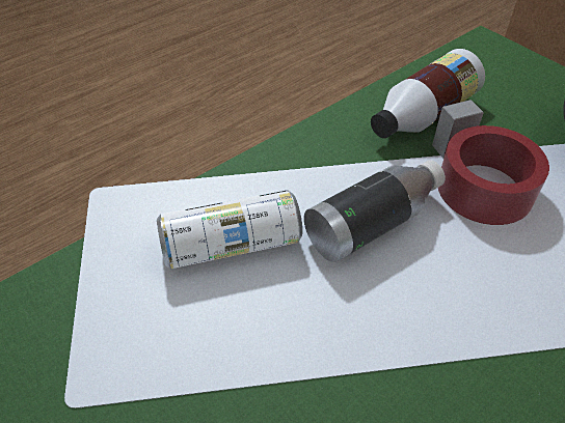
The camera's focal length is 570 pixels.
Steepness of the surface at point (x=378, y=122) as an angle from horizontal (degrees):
90
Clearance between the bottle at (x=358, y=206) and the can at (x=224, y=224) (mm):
6
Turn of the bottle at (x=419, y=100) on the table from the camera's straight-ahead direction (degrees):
47
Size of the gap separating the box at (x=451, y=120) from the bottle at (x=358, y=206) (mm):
52
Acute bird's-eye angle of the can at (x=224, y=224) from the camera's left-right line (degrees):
15
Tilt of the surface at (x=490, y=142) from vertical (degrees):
0
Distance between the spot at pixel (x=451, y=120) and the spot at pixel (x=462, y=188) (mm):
87
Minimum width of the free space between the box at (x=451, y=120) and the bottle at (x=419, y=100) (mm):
12
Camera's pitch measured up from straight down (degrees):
41
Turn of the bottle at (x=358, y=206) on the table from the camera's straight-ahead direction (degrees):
54
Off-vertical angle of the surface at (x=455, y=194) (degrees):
0
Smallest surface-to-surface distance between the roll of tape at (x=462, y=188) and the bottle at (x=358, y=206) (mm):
5
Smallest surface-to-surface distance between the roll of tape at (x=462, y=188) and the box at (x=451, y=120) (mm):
7
